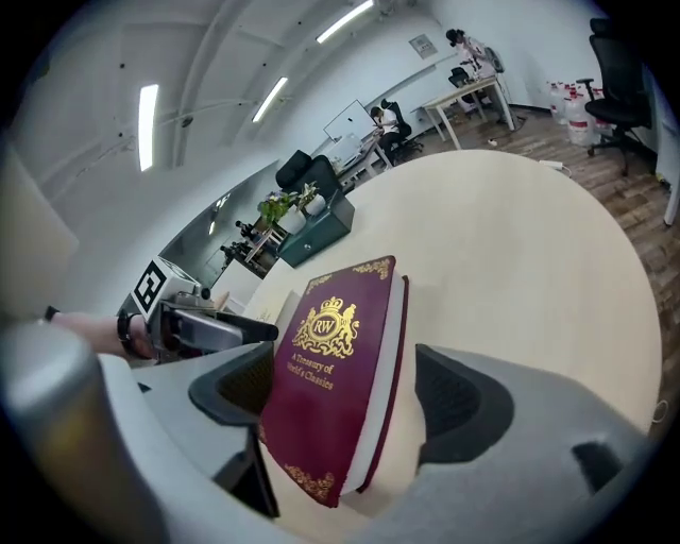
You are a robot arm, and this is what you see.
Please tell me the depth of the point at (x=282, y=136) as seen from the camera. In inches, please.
Around 150.6 in.
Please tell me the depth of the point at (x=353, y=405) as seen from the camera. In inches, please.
Around 3.8 in.
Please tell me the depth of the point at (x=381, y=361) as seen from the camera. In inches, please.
Around 4.8 in.
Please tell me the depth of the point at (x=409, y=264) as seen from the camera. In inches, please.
Around 8.3 in.
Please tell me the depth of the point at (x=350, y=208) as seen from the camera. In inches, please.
Around 18.1 in.
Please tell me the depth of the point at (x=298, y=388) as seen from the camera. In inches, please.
Around 5.5 in.
